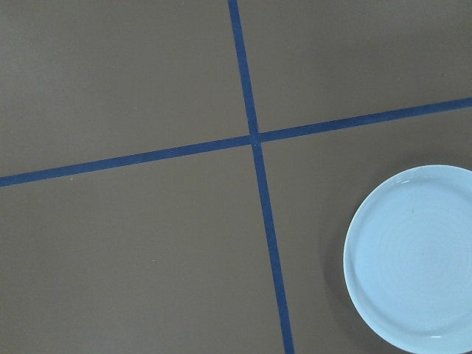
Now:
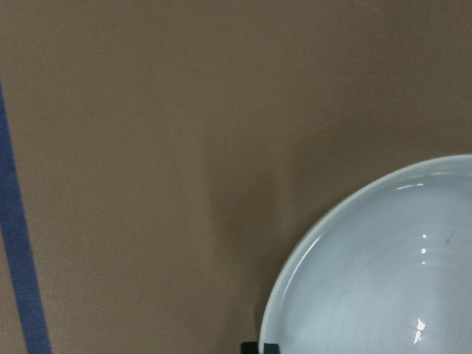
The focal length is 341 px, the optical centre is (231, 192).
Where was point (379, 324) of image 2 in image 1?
[428, 278]
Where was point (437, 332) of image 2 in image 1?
[458, 282]
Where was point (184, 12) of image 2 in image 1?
[332, 157]
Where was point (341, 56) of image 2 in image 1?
[394, 165]
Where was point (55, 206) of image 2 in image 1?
[287, 232]
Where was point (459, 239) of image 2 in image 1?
[459, 236]
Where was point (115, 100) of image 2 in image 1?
[309, 191]
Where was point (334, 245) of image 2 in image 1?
[401, 242]
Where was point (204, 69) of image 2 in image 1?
[341, 176]
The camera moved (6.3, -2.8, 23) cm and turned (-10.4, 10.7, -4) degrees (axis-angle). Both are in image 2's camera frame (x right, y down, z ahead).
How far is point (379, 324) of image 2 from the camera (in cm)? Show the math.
In image 1: (428, 278)
Lens distortion: too large to triangulate
Estimated depth ≈ 15.5 cm
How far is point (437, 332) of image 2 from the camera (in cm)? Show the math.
In image 1: (458, 282)
Lens distortion: too large to triangulate
Estimated depth ≈ 15.8 cm
